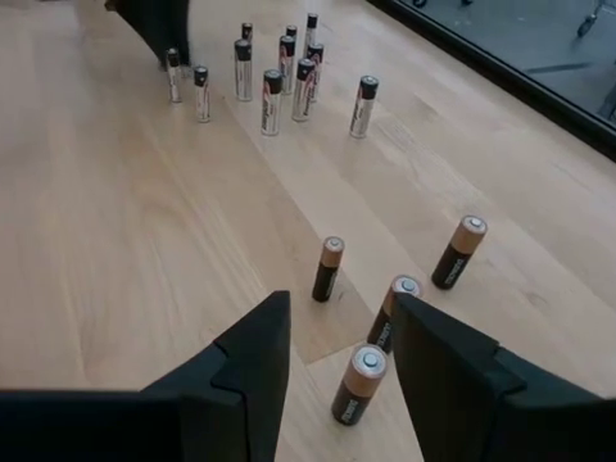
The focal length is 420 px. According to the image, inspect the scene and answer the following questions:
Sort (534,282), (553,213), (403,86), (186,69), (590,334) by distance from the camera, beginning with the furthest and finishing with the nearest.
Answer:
(403,86), (186,69), (553,213), (534,282), (590,334)

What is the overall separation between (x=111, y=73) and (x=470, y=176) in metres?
0.31

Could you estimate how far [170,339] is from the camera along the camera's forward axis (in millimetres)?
195

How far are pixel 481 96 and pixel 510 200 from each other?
16.3 centimetres

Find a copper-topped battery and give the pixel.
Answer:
(359, 383)

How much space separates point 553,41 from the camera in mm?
2895

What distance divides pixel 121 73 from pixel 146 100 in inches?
2.07

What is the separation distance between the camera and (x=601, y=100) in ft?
7.63

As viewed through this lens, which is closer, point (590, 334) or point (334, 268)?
point (334, 268)

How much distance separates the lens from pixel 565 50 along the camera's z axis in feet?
9.20

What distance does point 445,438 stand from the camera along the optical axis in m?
0.07

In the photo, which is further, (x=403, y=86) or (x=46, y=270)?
(x=403, y=86)

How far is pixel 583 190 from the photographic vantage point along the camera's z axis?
32.9 centimetres

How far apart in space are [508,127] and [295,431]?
13.19 inches

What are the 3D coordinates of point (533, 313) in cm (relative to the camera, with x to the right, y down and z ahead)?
(12.7, 4.7, 23.5)

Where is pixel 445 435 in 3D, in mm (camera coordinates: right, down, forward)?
(25, 37, 75)

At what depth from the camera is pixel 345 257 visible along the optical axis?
24.7cm

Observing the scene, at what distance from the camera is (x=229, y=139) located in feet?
1.03
